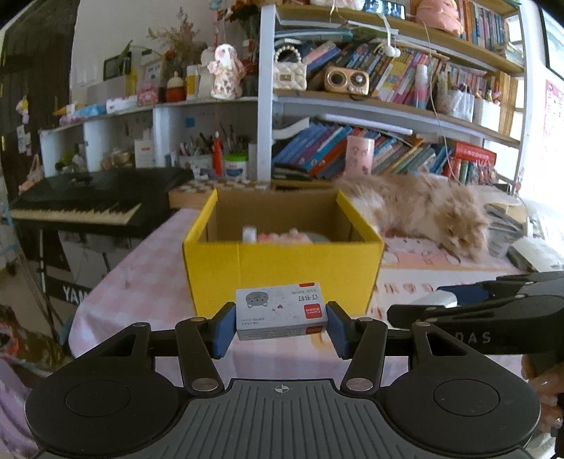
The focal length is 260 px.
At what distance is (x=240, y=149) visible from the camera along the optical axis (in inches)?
36.19

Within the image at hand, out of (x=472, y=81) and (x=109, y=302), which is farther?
(x=472, y=81)

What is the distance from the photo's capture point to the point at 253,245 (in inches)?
11.21

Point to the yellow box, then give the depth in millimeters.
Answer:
(282, 272), 303 millimeters

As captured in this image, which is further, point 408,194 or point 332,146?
point 332,146

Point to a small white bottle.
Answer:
(249, 234)

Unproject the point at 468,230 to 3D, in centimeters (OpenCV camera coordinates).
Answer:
(42.0, -3.0, 49.1)

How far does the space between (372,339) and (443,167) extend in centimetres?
93.5

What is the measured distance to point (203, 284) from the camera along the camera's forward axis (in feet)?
1.001

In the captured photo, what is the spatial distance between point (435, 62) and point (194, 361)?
0.991 meters

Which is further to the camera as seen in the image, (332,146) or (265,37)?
(332,146)

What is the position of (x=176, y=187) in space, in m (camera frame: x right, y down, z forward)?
(-0.311, -0.162, 0.710)

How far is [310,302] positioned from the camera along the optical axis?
0.139 meters

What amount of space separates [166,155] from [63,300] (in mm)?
837

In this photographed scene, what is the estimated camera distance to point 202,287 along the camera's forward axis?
308 mm

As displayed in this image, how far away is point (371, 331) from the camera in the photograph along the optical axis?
9.0 centimetres

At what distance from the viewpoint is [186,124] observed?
3.270 feet

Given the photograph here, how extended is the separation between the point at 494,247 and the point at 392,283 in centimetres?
36.8

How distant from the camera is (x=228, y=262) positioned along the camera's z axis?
0.292 meters

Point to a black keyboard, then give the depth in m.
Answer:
(81, 207), 0.655 m
